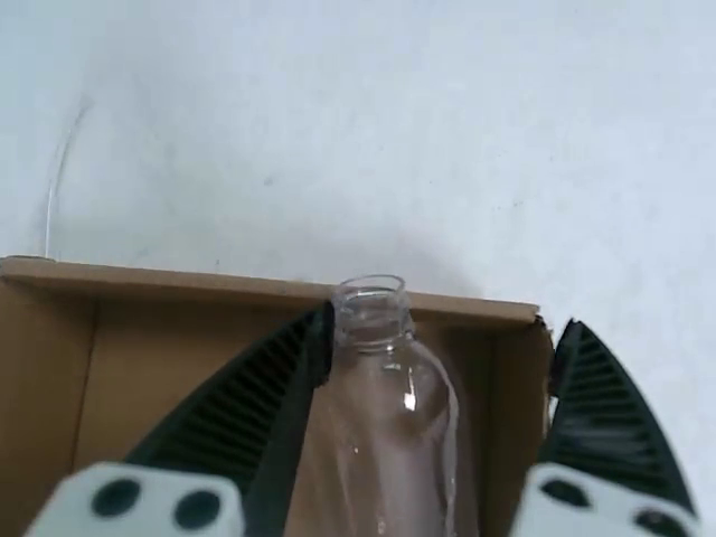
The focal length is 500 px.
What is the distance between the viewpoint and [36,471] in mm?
166

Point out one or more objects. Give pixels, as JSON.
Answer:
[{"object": "clear bottle", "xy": [392, 392]}]

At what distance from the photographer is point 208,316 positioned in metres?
0.19

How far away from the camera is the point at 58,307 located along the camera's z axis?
169 mm

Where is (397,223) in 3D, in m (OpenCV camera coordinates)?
(0.011, -0.018, 0.194)

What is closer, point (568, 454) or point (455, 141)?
point (568, 454)

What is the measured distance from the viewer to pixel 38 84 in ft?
0.72

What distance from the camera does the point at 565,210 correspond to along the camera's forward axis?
189 millimetres

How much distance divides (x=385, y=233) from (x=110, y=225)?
0.11 m

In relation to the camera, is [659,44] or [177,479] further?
[659,44]

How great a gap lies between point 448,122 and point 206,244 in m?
0.11

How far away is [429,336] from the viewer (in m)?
0.18

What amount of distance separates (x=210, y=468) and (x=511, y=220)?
14.3cm

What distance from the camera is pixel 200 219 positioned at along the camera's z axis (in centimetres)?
20.1

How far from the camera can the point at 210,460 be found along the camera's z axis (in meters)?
0.08

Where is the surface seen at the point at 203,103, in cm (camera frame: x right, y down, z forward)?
(-6.9, -6.9, 21.1)

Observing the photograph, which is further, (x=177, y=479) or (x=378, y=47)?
(x=378, y=47)
